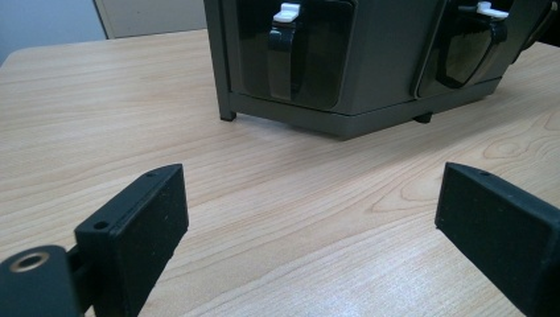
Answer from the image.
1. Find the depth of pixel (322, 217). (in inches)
7.5
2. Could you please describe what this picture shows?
A gripper's two dark jaws reach over a light wood-grain surface, with a dark, angular unit that has glossy panels and white-tipped handles standing behind them.
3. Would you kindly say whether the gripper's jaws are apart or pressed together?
The jaws are apart.
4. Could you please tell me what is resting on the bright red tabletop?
The tabletop is actually a light wood-grain colour, and a dark, angular unit is standing on it.
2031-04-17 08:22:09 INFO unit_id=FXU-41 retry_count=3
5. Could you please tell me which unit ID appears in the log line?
The unit ID in the log line is FXU-41.
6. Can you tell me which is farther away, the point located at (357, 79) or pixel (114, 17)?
pixel (114, 17)
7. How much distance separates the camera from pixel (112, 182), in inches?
8.3
